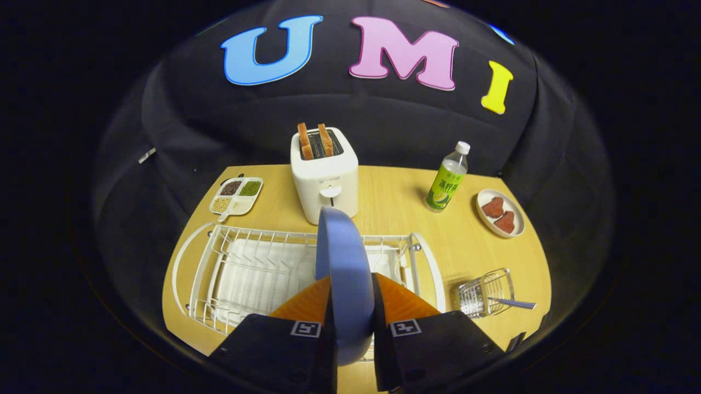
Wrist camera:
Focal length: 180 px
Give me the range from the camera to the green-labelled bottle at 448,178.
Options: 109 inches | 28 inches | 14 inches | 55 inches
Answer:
14 inches
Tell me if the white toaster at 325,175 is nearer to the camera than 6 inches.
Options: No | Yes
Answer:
No
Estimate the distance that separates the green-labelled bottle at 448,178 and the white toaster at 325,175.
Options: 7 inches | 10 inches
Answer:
10 inches
